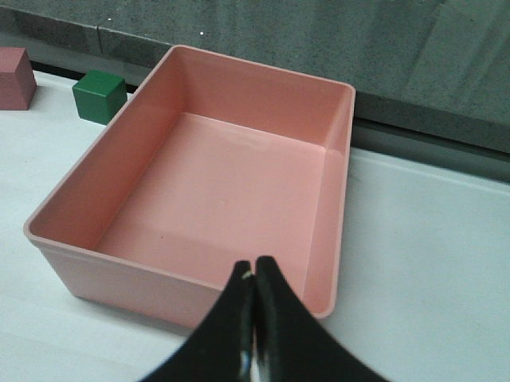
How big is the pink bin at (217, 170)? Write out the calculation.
Actual size ≈ 23.7 cm
Opposite edges: (79, 161), (341, 222)
Size in the image = √((341 - 79)² + (222 - 161)²) = 269 px
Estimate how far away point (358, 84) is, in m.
0.502
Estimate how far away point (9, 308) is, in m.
0.341
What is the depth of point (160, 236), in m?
0.409
